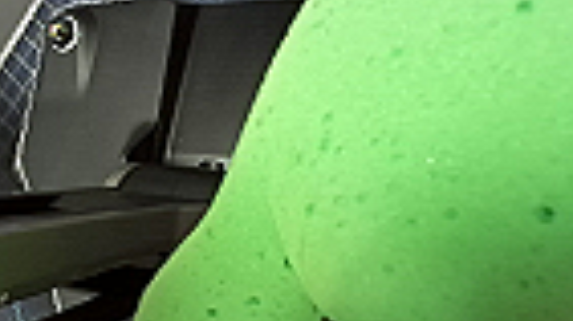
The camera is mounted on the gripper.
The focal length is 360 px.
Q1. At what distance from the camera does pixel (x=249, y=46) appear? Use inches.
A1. It's 19.9 in away.

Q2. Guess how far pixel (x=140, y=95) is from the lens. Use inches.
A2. I'd estimate 19.4 in.

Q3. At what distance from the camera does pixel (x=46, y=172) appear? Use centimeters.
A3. Looks like 51.4 cm.

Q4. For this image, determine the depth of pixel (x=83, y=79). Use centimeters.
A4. Maybe 52.3 cm.

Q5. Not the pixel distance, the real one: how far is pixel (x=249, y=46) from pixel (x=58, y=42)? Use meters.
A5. About 0.282 m, straight-line.

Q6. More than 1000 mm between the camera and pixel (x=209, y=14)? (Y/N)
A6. N

